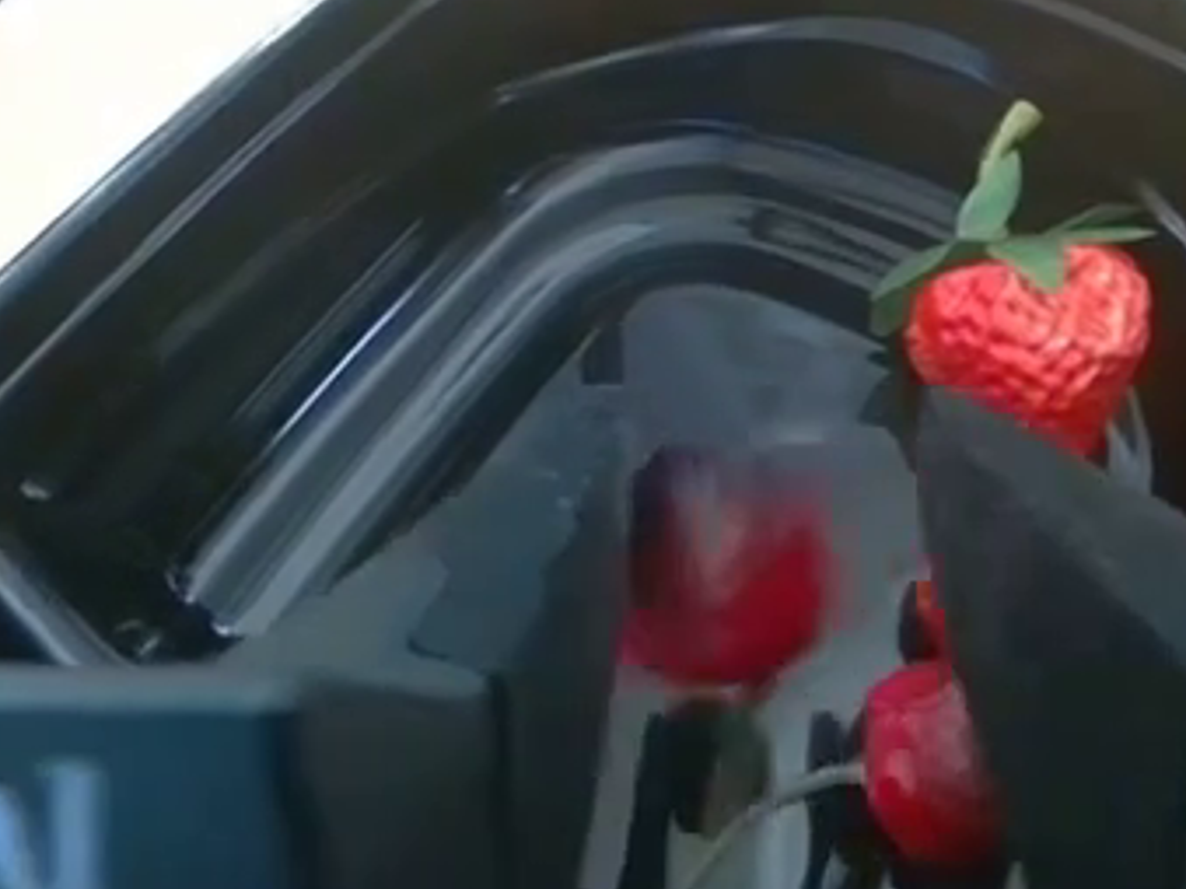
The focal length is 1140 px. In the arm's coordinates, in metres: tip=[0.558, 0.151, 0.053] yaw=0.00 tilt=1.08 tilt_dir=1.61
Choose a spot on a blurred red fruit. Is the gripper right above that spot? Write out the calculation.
Blurred red fruit: pixel (718, 572)
Where the gripper would land: (781, 692)
Gap right in the image ~ -0.007 m
Gap up in the image ~ 0.017 m
Image right, in the arm's axes = (cos(yaw), sin(yaw)) = (cos(0.00), sin(0.00)) = (1.000, 0.000)
Image up, in the arm's axes = (-sin(yaw), cos(yaw)) = (0.000, 1.000)
Move = gap right * image right + gap up * image up = -0.007 * (1.000, 0.000) + 0.017 * (0.000, 1.000) = (-0.007, 0.017) m
Goal = tip + move = (0.558, 0.151) + (-0.007, 0.017) = (0.551, 0.168) m
Distance to move = sqrt((-0.007)**2 + 0.017**2) = 0.018 m
Lined up (within 0.02 m)? 0.018 < 0.02, so yes
